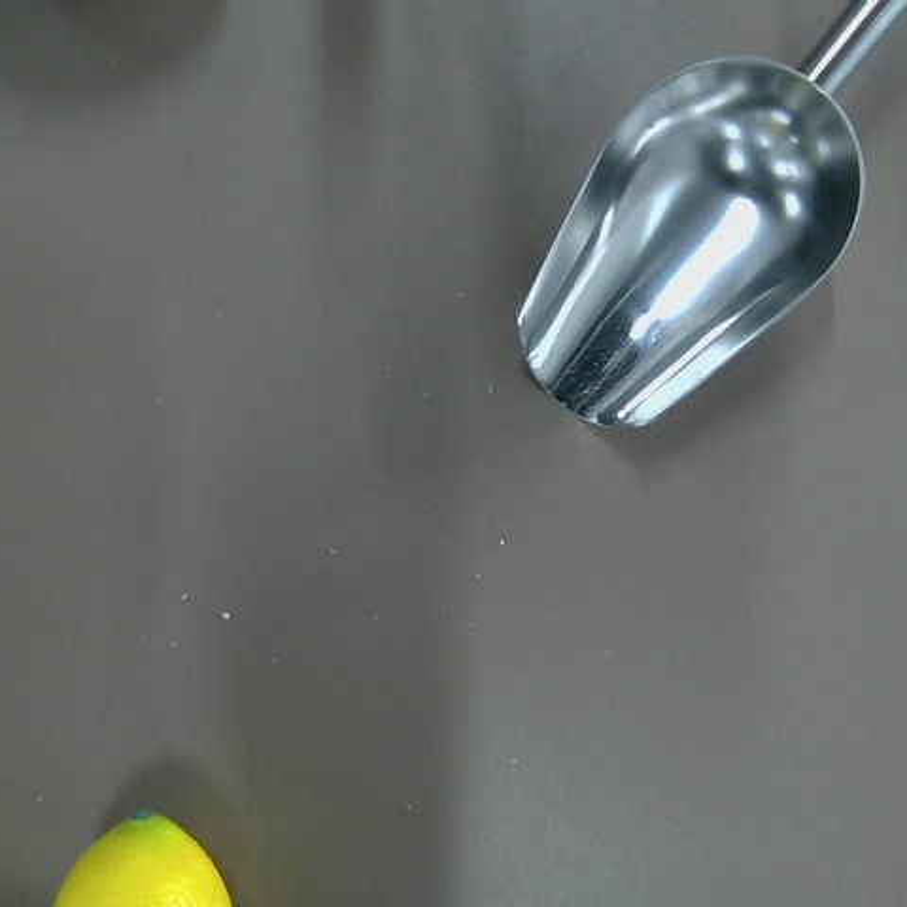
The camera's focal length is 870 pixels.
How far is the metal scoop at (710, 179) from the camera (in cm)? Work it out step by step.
Real size ~ 9.5 cm
Endpoints: (636, 105), (815, 284)
Size in pixels = sqrt((815 - 636)**2 + (284 - 105)**2) = 253 px
Distance from the camera = focal length * real size / size in pixels = 870 * 9.5 / 253 = 32.7 cm
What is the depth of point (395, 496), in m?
0.363
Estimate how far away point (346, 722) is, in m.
0.356
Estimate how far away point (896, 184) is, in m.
0.361
